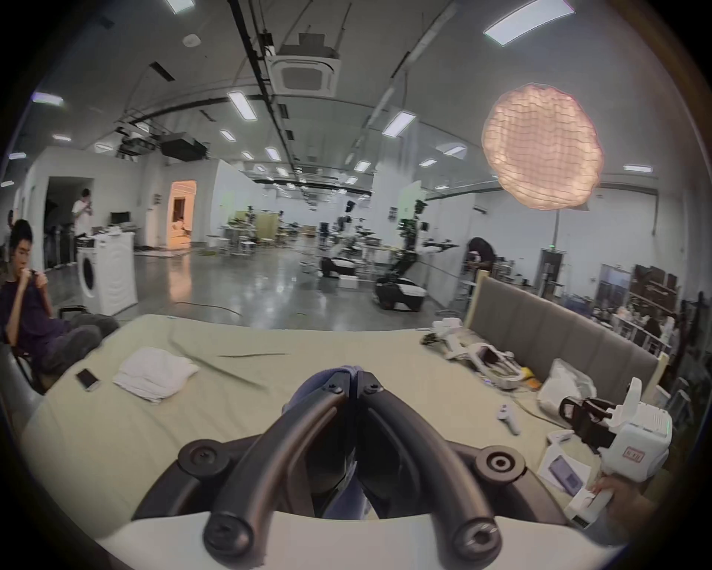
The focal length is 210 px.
Q1. So how far away from us is the spot at [523, 257] in this picture? Tell me briefly.
A1. Depth: 6.06 meters.

Q2. how far away is the spot at [371, 346] from the camera in this shot
Tell me briefly.
A2. Somewhere near 0.91 meters.

Q3. camera to the spot at [300, 293] distance pls
Tell me briefly.
A3. Estimated at 2.93 meters.

Q4. Compare the depth of the spot at [228, 174] and the spot at [314, 174]; which is closer to the camera? Answer in a sentence.
A4. The spot at [228, 174] is closest.

